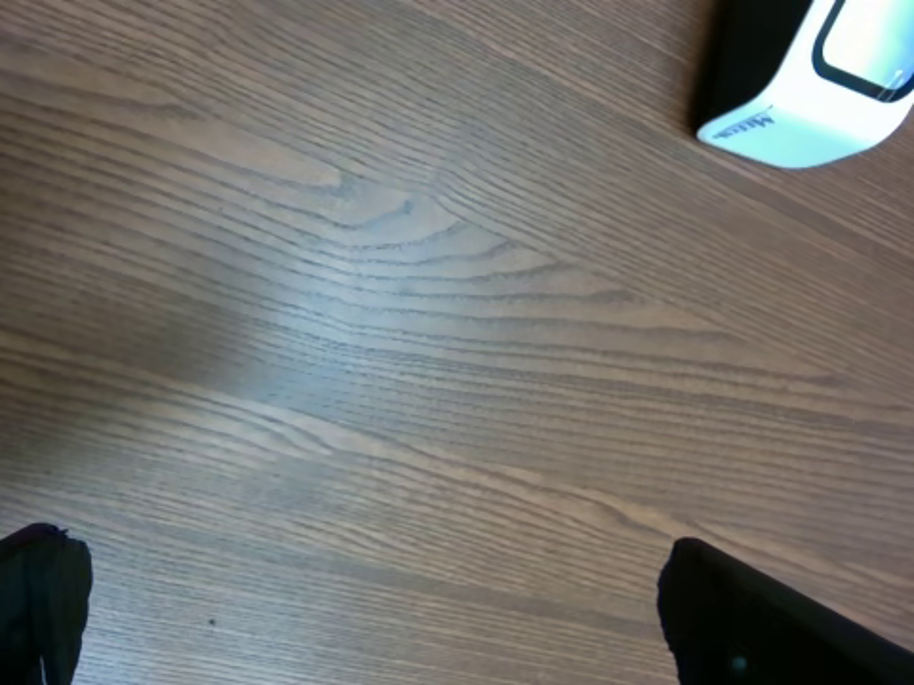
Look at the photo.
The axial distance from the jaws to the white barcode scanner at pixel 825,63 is 25.9 cm.
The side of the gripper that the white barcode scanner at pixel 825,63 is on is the right.
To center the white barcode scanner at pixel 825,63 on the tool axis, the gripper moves 22.4 cm right and 6.4 cm up.
